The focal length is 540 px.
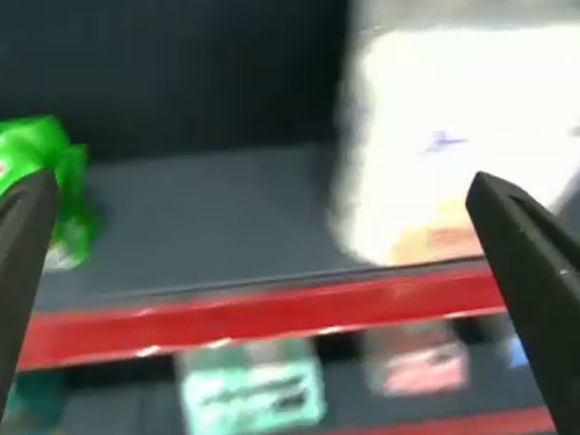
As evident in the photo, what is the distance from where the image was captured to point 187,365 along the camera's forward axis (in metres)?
0.67

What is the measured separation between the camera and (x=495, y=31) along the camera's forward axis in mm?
276

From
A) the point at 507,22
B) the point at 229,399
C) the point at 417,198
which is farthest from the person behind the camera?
the point at 229,399

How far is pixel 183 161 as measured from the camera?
44.7 centimetres

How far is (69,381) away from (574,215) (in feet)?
2.04

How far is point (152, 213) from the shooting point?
1.348 feet

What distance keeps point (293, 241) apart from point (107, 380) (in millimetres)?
446

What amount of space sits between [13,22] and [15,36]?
0.051 ft

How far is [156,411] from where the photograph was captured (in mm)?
701

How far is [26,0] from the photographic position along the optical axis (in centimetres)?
47.1

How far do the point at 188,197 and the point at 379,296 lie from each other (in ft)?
0.54

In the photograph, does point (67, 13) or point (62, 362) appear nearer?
point (62, 362)

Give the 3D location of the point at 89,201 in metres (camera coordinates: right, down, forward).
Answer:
(-0.157, -0.012, 0.412)

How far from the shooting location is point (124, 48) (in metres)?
0.52

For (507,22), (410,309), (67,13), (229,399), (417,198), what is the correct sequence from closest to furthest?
(507,22)
(417,198)
(410,309)
(67,13)
(229,399)

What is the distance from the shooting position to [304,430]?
27.86 inches

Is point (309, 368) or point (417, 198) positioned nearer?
point (417, 198)

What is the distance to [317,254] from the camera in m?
0.40

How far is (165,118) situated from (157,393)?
1.339ft

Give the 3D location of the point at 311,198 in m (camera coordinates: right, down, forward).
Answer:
(0.017, -0.015, 0.436)

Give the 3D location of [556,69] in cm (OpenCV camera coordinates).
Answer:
(13.2, -7.4, 28.5)

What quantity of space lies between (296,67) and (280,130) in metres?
0.09

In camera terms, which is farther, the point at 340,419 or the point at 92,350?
the point at 340,419
